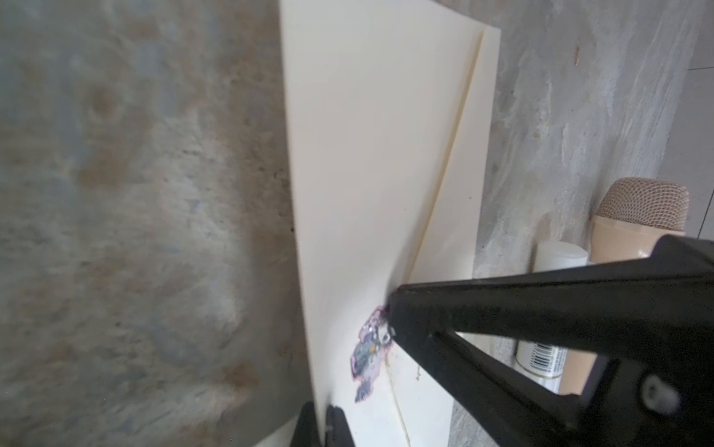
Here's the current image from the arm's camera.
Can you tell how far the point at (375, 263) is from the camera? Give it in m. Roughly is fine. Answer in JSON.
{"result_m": 0.11}
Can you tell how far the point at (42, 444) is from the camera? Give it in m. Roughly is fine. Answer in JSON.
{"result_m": 0.05}
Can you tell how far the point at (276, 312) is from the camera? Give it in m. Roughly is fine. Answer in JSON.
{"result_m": 0.08}
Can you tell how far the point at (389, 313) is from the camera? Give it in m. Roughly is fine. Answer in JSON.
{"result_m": 0.12}
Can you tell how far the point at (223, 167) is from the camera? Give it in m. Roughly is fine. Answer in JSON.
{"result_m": 0.07}
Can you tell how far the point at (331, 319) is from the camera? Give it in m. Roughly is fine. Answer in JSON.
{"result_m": 0.10}
